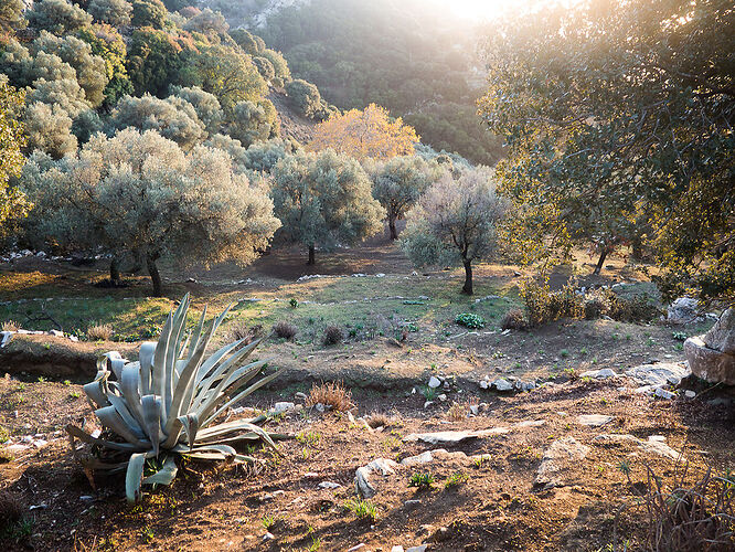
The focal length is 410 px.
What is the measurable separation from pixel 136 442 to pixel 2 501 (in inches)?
36.6

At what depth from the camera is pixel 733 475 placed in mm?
2760

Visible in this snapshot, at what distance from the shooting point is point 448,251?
20047mm

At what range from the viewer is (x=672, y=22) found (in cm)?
431

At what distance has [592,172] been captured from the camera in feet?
14.3

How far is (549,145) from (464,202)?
14551mm

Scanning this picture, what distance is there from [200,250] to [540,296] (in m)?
13.5

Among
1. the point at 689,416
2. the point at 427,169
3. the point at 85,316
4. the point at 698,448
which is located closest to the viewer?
the point at 698,448

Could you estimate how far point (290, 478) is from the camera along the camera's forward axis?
3.99 meters

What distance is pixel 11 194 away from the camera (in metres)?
10.0

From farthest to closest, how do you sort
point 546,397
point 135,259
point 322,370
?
1. point 135,259
2. point 322,370
3. point 546,397

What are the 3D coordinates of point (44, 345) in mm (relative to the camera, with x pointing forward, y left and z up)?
(8391, 6672, -1426)

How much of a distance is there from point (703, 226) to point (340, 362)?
21.8 ft

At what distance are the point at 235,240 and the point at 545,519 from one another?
54.6 feet

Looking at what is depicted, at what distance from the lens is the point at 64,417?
5695 mm

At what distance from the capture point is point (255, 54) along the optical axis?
72.9 meters

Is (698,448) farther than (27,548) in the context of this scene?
Yes

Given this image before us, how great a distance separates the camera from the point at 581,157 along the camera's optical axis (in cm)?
443

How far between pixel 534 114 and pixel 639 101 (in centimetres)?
112

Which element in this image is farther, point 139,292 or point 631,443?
point 139,292

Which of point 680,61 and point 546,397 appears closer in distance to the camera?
point 680,61

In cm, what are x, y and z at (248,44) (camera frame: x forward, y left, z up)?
(7281, 2128, 4147)

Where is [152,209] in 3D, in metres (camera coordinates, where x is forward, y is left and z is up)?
(15.24, 8.06, 2.51)
